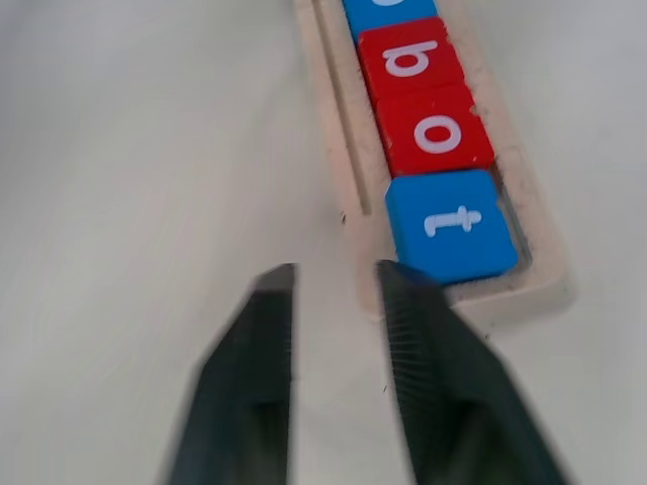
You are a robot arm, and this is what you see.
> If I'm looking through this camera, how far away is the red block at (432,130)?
119 millimeters
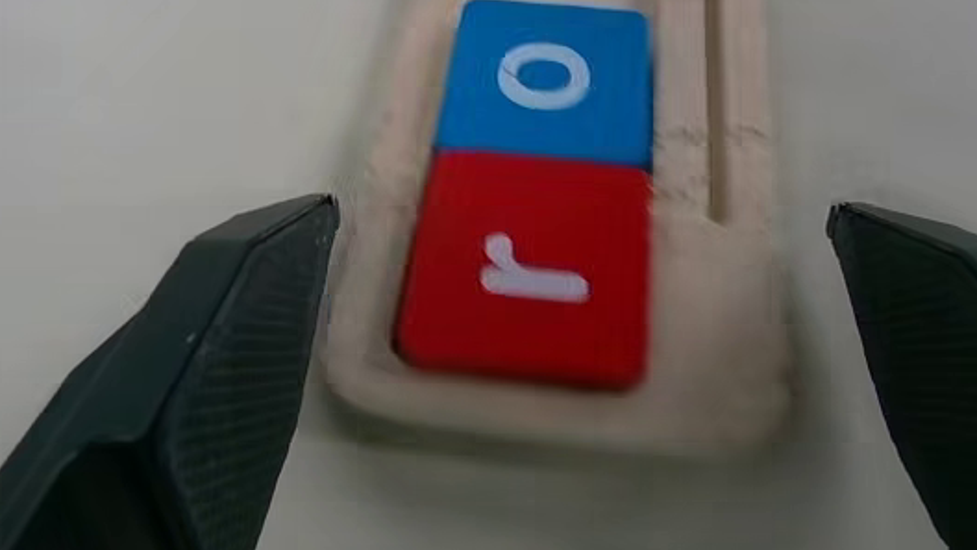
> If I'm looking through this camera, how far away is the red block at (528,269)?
92 millimeters
